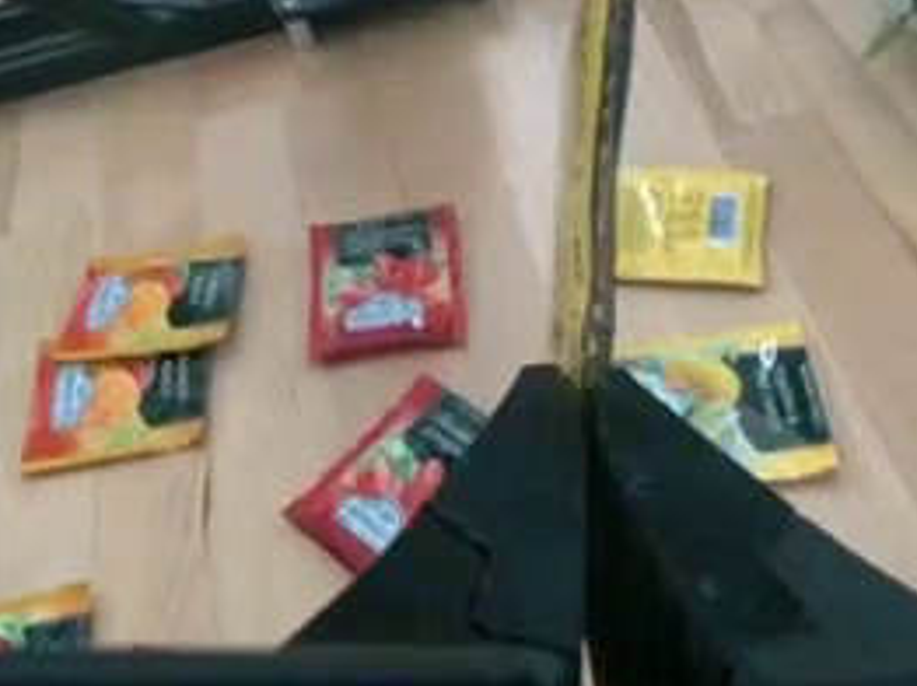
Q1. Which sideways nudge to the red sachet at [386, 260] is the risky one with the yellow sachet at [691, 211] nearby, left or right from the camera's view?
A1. Right.

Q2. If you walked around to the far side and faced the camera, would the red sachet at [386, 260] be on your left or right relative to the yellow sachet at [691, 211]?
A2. Right.

